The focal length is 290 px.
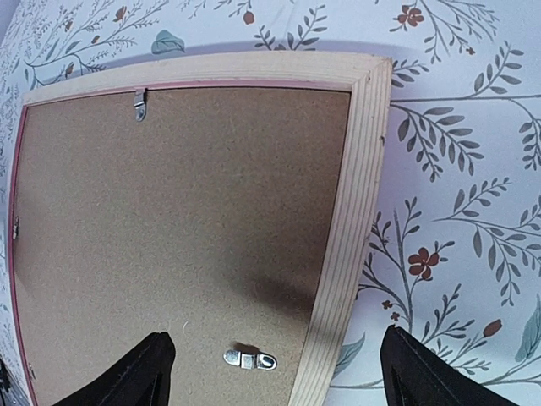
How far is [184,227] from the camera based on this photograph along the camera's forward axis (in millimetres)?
129

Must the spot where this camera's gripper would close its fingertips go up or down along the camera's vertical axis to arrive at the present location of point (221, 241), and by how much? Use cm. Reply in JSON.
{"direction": "up", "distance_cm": 3.5}

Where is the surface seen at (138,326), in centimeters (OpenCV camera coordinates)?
(-7.6, 7.1, 14.2)

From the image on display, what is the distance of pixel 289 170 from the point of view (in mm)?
112

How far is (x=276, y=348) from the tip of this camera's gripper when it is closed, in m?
0.022

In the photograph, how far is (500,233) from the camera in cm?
9.4

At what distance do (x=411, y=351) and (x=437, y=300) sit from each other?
0.134ft

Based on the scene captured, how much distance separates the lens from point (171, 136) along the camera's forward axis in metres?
0.135

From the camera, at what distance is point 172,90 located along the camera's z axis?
13.6cm

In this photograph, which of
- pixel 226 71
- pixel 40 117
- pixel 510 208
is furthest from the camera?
pixel 40 117

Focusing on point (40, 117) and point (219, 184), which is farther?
point (40, 117)

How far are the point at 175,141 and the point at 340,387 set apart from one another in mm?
144

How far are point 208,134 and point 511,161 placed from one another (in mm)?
135

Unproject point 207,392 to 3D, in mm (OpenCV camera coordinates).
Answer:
(-33, 99, 125)

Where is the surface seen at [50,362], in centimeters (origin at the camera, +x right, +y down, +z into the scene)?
(-22.2, 16.1, 19.8)

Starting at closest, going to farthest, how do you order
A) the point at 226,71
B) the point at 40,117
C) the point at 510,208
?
the point at 510,208 → the point at 226,71 → the point at 40,117

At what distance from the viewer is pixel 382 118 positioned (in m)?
0.097

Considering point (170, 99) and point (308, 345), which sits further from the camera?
point (170, 99)

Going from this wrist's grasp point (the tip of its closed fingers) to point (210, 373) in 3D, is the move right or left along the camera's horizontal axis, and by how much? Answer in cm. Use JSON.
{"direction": "left", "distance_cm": 3.2}

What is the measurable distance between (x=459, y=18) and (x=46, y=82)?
0.348m

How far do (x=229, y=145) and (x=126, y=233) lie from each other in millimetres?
78

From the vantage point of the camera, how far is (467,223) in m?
0.100

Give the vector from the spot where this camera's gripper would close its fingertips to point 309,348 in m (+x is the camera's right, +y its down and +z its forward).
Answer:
(0.013, 0.005, 0.008)

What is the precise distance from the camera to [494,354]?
9.1 centimetres

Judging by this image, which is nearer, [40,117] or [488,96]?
[488,96]

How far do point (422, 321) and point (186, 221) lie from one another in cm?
11.5

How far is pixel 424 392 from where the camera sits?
6.2 centimetres
